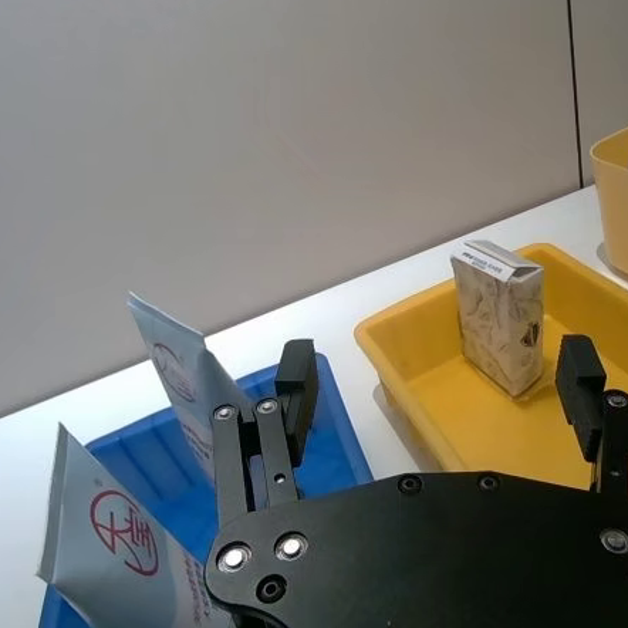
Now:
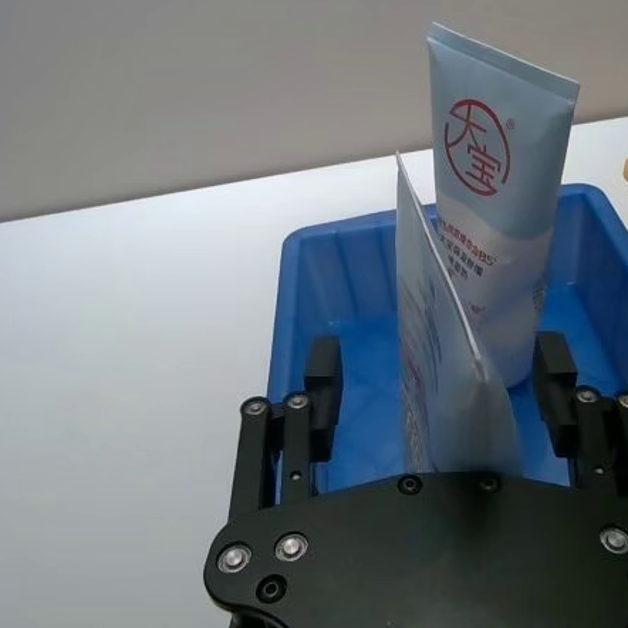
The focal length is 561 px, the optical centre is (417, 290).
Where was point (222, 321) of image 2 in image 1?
[30, 542]
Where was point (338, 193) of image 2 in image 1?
[146, 390]
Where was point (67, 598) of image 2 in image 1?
out of view
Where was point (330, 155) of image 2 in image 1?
[137, 356]
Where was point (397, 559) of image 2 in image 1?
on the gripper
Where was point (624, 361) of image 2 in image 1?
hidden
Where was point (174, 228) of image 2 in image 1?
out of view
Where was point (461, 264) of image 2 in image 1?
[198, 455]
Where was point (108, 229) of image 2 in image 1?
out of view
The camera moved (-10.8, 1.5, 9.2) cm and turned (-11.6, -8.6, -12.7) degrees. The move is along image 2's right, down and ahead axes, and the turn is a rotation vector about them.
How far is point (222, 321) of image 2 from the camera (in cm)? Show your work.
Same point in image 1: (30, 542)
Lens distortion: too large to triangulate
Depth by eye ≈ 36.3 cm
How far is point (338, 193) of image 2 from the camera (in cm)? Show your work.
Same point in image 1: (146, 390)
Lens distortion: small
With the camera's turn undone = (146, 390) rotated by (11.6, 8.6, 12.7) degrees = (242, 225)
Parallax in x = 242 − 338 = -96 px
Pixels from centre = 242 − 417 = -175 px
Depth = (focal length × move right − pixels from centre × move ahead) / parallax = (561 × (-10.8) − (-175) × 9.2) / (-96) = (-6058.8 − (-1610)) / (-96) = -4448.8 / (-96) = 46.3 cm
